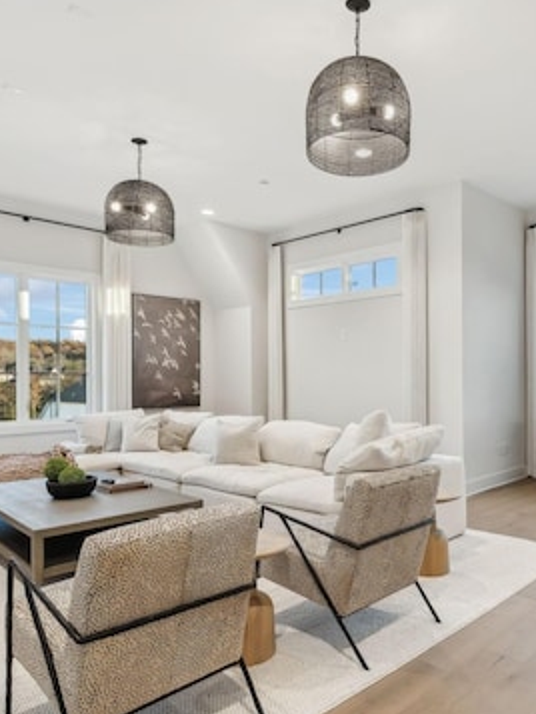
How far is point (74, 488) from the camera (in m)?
3.658
